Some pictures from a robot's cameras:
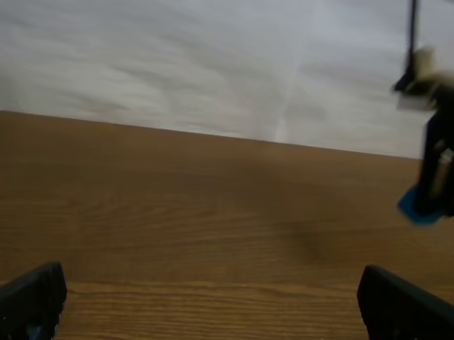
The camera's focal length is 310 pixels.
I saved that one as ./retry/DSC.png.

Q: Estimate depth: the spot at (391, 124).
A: Somewhere near 0.722 m.
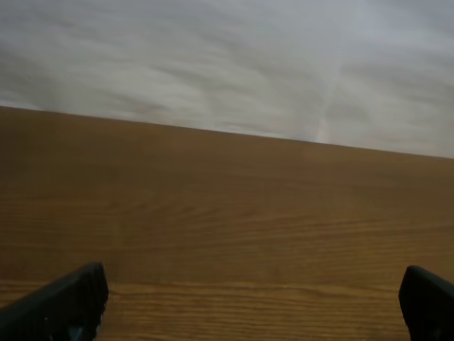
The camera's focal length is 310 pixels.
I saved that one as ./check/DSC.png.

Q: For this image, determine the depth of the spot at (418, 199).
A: Roughly 0.515 m.
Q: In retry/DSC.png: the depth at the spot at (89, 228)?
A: 0.345 m from the camera.
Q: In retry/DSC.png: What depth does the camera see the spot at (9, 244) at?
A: Maybe 0.301 m.
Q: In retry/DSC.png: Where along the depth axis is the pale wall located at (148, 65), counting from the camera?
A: 0.563 m, roughly.
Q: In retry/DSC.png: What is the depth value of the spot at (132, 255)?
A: 0.326 m, roughly.
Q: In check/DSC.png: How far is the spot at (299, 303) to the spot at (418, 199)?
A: The distance is about 0.351 m.
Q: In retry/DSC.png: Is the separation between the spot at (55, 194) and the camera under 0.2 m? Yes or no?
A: no
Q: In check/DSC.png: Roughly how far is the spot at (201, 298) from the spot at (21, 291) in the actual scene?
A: It's about 0.158 m.
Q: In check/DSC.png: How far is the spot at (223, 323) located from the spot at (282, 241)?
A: About 0.134 m apart.
